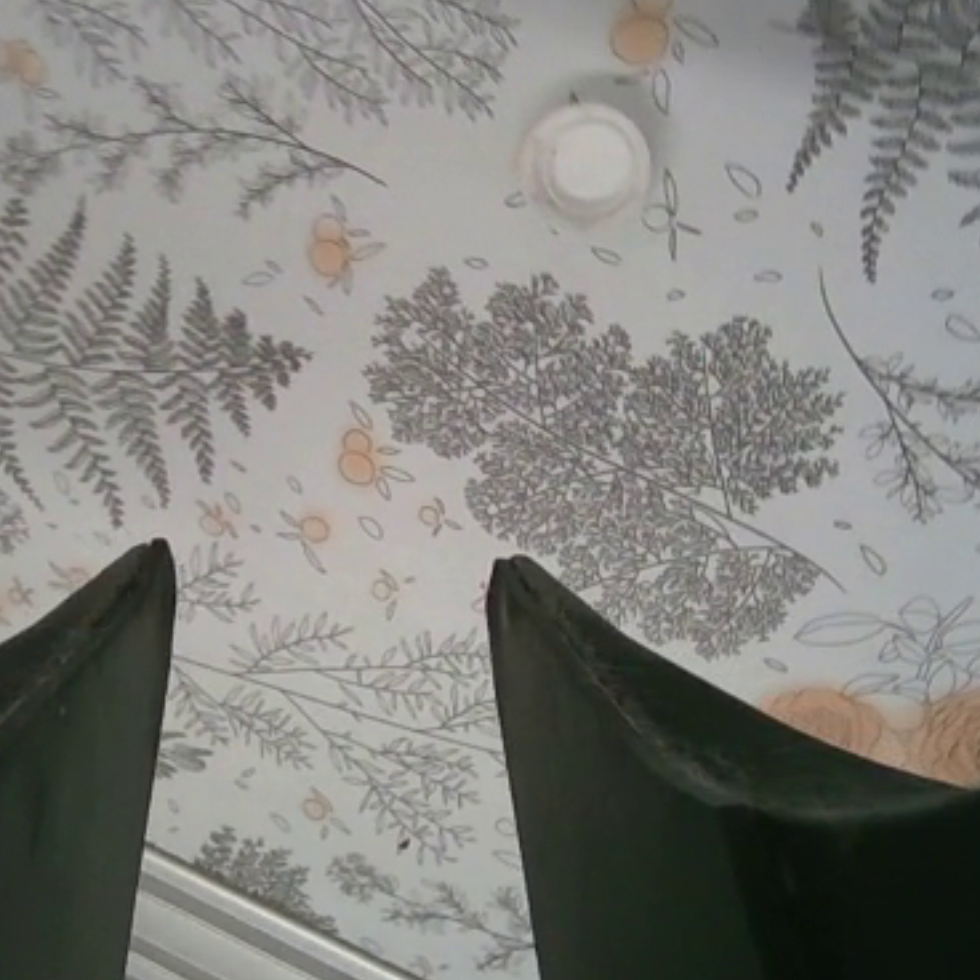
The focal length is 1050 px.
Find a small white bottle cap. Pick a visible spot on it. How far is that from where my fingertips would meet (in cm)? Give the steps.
Where the fingertips would meet: pixel (328, 570), depth ≈ 14.9 cm
Small white bottle cap: pixel (587, 153), depth ≈ 25.4 cm
Forward = object depth - fingertip depth = 25.4 - 14.9 = 10.5 cm
Right of the fingertips ≈ 6.2 cm
Down from the fingertips ≈ -8.8 cm
Distance = sqrt(forward^2 + right^2 + down^2) = sqrt(10.5^2 + 6.2^2 + (-8.8)^2) = 15.0 cm
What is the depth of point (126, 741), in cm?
11.4
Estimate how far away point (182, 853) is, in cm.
36.3
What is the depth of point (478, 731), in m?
0.309
